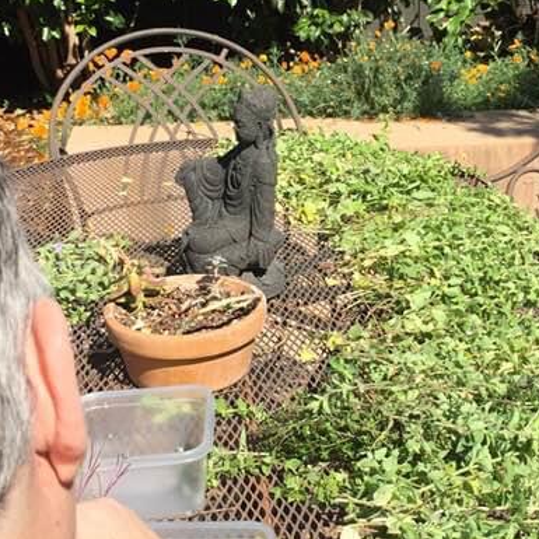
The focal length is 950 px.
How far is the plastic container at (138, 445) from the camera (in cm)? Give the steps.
Opposite edges: (86, 453), (211, 453)
True size ≈ 21.3 cm
Size in the image = 211 - 86 = 125 px
Distance from the camera = focal length × true size / size in the image = 950 × 21.3 / 125 = 161.9 cm
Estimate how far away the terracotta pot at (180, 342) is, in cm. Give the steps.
Opposite edges: (103, 320), (265, 320)
True size ≈ 31.7 cm
Size in the image = 265 - 103 = 162 px
Distance from the camera = focal length × true size / size in the image = 950 × 31.7 / 162 = 185.9 cm
